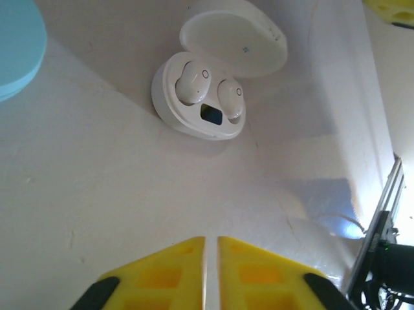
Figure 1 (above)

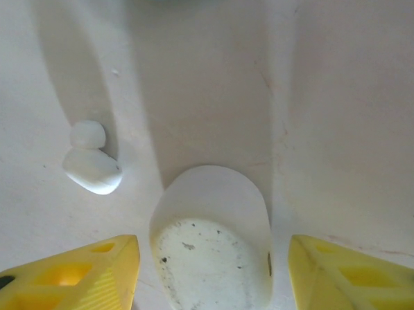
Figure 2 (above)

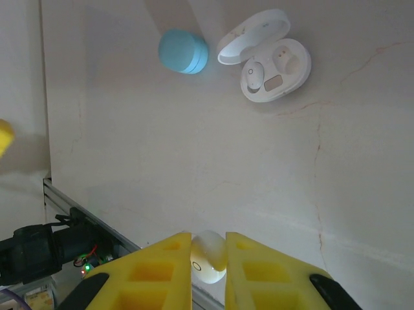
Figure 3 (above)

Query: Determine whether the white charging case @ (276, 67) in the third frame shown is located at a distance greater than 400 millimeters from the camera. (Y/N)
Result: N
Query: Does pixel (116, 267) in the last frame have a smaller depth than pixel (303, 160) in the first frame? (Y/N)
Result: Y
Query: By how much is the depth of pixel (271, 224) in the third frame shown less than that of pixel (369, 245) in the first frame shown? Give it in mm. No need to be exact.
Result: 103
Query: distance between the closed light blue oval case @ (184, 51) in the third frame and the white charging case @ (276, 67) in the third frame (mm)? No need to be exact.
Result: 101
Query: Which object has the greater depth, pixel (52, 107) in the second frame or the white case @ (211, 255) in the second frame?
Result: pixel (52, 107) in the second frame
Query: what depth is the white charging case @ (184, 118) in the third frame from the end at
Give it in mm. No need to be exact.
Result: 126
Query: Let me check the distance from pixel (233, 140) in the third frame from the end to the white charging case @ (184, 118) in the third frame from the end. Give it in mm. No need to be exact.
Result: 54
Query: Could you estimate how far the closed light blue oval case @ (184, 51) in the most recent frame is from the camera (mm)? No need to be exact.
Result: 254
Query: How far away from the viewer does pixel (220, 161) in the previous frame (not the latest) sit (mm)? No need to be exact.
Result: 100
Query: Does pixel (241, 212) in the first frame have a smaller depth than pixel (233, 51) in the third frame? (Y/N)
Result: Y
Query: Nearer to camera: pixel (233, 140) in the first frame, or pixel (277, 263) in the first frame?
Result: pixel (277, 263) in the first frame
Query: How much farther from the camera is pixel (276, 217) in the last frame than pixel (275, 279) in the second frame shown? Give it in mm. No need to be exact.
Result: 115
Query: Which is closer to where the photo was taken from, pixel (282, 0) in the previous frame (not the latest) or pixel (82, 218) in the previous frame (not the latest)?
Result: pixel (282, 0) in the previous frame (not the latest)
